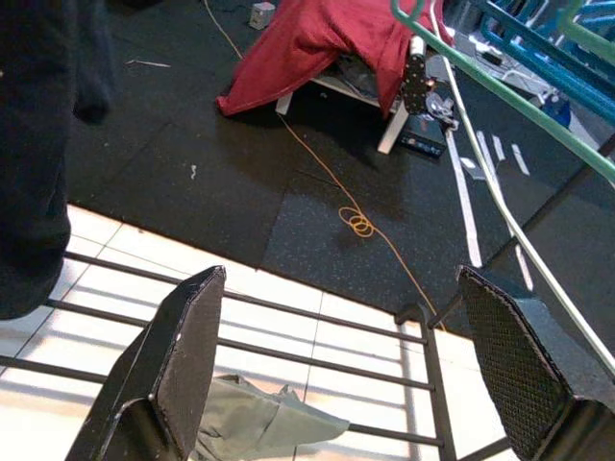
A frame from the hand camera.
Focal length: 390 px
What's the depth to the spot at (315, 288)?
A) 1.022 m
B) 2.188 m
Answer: A
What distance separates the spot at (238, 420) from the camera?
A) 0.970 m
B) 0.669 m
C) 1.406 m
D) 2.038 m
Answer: B
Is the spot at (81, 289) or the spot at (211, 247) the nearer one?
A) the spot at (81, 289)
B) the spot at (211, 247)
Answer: A
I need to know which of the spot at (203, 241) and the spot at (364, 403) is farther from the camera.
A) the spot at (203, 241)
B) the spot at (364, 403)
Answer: A
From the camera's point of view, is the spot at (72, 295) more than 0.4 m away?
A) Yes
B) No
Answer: A
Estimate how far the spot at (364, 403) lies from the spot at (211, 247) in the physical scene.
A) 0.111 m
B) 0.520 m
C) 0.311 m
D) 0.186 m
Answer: B
